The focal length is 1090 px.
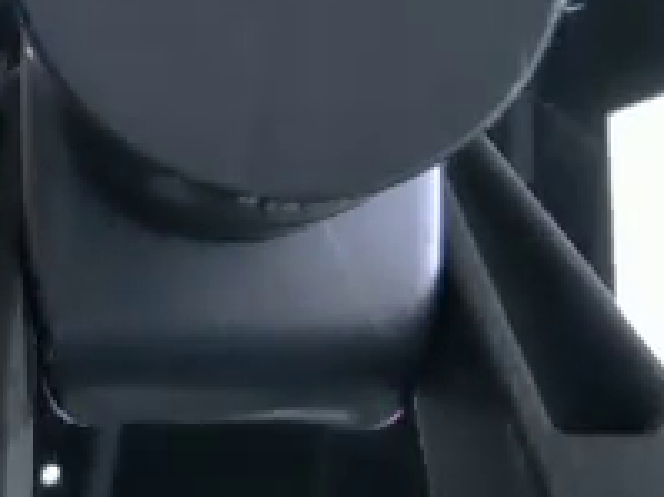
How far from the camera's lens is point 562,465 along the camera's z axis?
3.21 inches

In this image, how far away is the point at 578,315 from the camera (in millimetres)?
94

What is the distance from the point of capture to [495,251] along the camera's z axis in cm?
9.9

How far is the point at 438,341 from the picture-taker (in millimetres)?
100

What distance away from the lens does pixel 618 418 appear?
8.8 cm
